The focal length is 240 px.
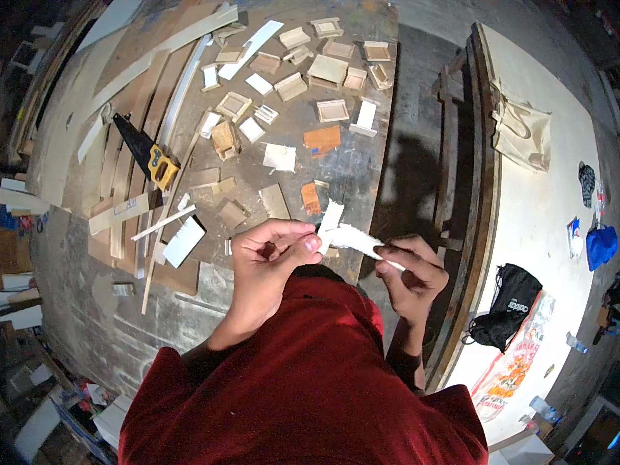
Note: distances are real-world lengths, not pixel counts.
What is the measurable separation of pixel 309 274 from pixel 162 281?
1.617ft

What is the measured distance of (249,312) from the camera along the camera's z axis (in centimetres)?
24.2

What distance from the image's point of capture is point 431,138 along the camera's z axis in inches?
51.17

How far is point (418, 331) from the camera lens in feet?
1.009

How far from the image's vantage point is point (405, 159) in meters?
1.321

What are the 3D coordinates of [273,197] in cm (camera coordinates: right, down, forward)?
(-10.2, -9.8, 66.1)

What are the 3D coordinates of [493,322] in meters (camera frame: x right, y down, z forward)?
(0.684, 0.335, 0.651)

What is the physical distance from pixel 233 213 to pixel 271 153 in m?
0.205

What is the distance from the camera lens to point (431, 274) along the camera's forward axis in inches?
9.72

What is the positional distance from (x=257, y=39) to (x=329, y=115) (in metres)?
0.422

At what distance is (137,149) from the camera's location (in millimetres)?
598

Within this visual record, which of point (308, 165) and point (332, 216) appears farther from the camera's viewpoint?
point (308, 165)

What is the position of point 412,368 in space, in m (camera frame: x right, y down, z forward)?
(0.176, 0.234, 0.337)

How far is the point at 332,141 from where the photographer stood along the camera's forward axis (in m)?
0.654

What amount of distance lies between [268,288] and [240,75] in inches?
28.83

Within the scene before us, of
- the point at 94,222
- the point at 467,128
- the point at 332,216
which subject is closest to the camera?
the point at 332,216

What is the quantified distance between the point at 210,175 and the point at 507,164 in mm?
1025

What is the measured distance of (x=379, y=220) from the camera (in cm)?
139.7

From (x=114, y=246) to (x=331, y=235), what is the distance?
2.510 ft

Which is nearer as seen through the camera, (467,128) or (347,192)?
(347,192)

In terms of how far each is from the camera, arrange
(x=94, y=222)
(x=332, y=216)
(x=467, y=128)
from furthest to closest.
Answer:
(x=467, y=128)
(x=94, y=222)
(x=332, y=216)

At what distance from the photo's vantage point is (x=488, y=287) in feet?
2.179
